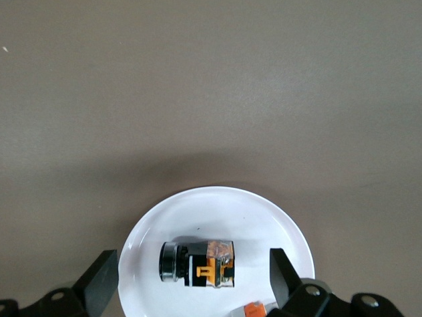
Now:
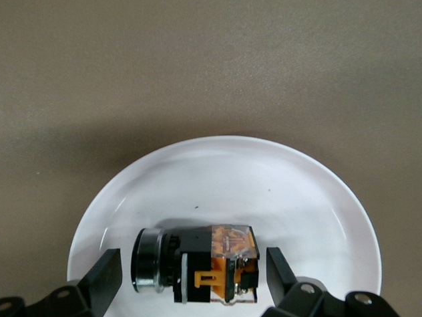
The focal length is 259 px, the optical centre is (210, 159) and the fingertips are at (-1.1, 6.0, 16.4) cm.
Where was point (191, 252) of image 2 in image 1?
[194, 255]
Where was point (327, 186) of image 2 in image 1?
[280, 217]
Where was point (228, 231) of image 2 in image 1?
[218, 244]
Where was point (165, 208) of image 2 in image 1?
[178, 230]
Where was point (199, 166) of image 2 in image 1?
[200, 203]
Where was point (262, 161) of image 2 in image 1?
[240, 200]
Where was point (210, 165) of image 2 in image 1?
[207, 202]
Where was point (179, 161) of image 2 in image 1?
[187, 200]
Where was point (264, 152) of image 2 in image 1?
[241, 195]
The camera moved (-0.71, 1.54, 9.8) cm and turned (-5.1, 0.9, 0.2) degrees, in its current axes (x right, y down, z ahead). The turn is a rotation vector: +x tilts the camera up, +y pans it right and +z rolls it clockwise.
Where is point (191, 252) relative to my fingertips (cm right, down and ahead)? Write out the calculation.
Match in image 1: (194, 255)
Lens distortion: small
Without the rotation = (194, 255) rotated by (5.1, -0.9, -0.2) degrees = (191, 230)
Parallax in y = 230 - 252 = -22 px
Pixels from centre = 230 - 159 = 71 px
Depth = (focal length * move down - pixels from centre * move ahead) / parallax = (259 * 1.54 - 71 * 9.8) / (-22) = (398.86 - 695.8) / (-22) = -296.94 / (-22) = 13.5 cm
Right of the camera = (x - centre x) * depth / focal length = (191 - 210) * 13.5 / 259 = -1.0 cm
Down from the camera = (y - centre y) * depth / focal length = (252 - 159) * 13.5 / 259 = 4.8 cm
From the fingertips = (right, down, depth) - fingertips = (-1.0, 4.8, 13.5) - (-1.1, 6.0, 16.4) = (0.1, -1.2, -2.9) cm
Would closing now pinch that exact spot? maybe
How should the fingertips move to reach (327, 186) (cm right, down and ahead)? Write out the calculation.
Match in image 1: (280, 217)
Lens distortion: small
Without the rotation = (280, 217) rotated by (5.1, -0.9, -0.2) degrees = (275, 193)
Parallax in x = 275 - 327 = -52 px
Pixels from centre = 275 - 210 = 65 px
Depth = (focal length * move right - pixels from centre * move ahead) / parallax = (259 * (-0.71) - 65 * 9.8) / (-52) = (-183.89 - 637) / (-52) = -820.89 / (-52) = 15.8 cm
Right of the camera = (x - centre x) * depth / focal length = (327 - 210) * 15.8 / 259 = 7.1 cm
Down from the camera = (y - centre y) * depth / focal length = (186 - 159) * 15.8 / 259 = 1.6 cm
From the fingertips = (right, down, depth) - fingertips = (7.1, 1.6, 15.8) - (-1.1, 6.0, 16.4) = (8.2, -4.4, -0.6) cm
Would closing now pinch that exact spot? no
